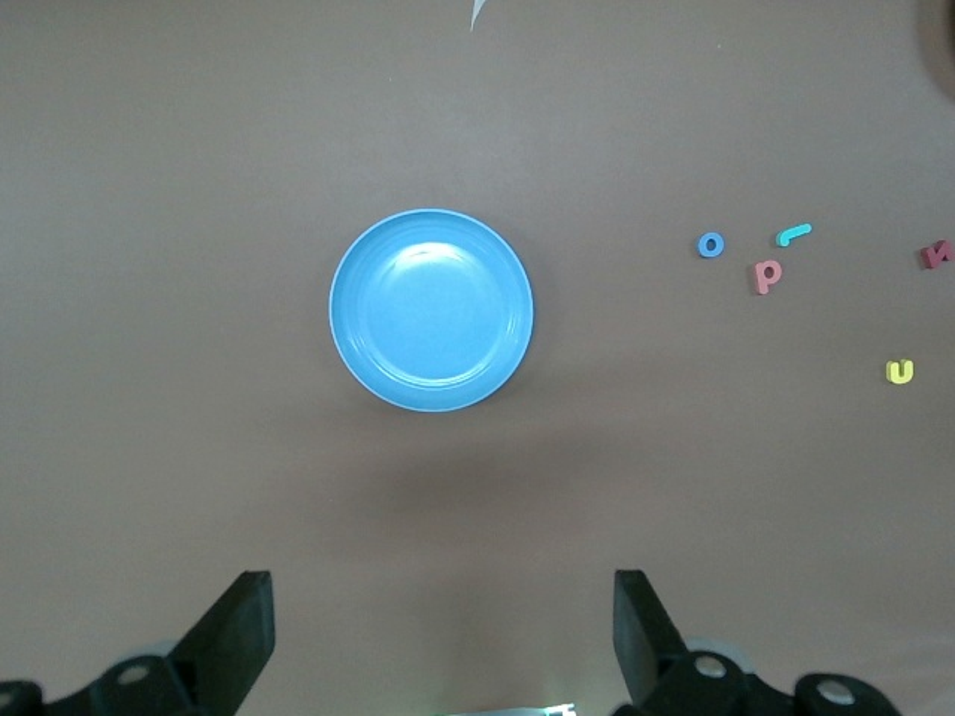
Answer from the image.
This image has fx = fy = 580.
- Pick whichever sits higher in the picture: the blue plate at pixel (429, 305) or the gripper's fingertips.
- the blue plate at pixel (429, 305)
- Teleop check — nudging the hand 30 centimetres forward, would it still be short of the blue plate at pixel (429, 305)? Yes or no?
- yes
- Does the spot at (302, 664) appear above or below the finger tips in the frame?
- below
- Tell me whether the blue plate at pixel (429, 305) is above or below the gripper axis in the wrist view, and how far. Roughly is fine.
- up: 8 centimetres
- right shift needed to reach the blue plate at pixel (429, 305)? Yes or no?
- no
